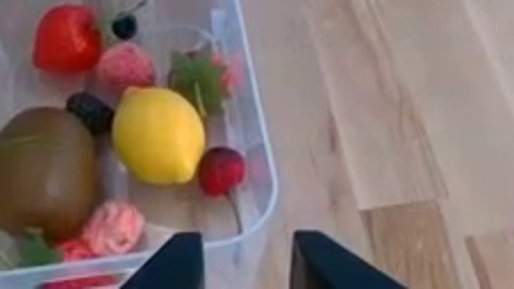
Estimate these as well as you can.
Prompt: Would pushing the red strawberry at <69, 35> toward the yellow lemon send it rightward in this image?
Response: Yes

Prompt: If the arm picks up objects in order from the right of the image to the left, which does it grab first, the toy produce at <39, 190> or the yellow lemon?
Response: The yellow lemon

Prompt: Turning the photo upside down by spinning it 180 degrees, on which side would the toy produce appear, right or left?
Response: Right

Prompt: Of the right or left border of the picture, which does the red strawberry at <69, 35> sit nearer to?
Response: Left

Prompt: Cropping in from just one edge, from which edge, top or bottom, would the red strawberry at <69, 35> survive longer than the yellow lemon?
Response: Bottom

